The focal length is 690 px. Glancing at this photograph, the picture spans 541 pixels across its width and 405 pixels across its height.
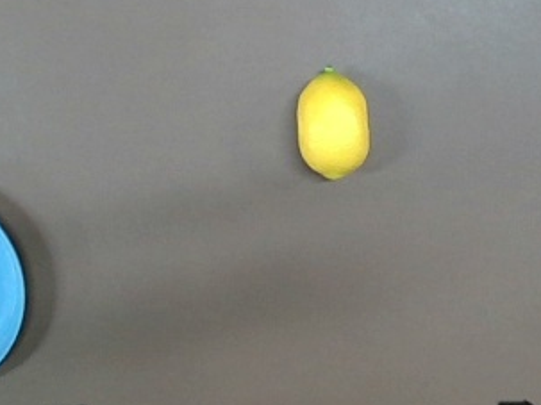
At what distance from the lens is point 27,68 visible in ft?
2.060

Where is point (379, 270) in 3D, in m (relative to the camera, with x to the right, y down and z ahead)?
(0.099, 0.061, 0.621)

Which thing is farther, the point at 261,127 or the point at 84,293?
the point at 84,293

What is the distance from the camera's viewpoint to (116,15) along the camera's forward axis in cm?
60.9

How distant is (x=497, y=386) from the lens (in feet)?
2.057

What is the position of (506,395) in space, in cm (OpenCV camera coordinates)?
(21.7, 17.8, 62.8)

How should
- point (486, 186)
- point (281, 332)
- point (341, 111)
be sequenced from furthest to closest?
1. point (281, 332)
2. point (486, 186)
3. point (341, 111)

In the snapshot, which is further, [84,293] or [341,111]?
[84,293]

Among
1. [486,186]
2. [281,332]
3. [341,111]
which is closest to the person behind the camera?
[341,111]

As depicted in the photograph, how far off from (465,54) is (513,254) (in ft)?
0.600

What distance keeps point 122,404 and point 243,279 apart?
170mm

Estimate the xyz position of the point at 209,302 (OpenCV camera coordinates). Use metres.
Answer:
(-0.054, 0.091, 0.647)

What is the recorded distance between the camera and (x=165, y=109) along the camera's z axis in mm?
619

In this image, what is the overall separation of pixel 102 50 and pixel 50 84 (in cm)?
5.6

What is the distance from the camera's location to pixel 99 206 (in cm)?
64.3

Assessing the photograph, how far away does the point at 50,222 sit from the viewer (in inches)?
25.67

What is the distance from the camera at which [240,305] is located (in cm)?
64.4

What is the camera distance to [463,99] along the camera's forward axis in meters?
0.583

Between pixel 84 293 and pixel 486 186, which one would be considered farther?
pixel 84 293

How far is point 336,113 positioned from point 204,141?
135mm

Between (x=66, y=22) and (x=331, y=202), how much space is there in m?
0.280

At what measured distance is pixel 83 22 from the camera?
2.013 ft

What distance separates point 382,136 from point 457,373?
9.05 inches
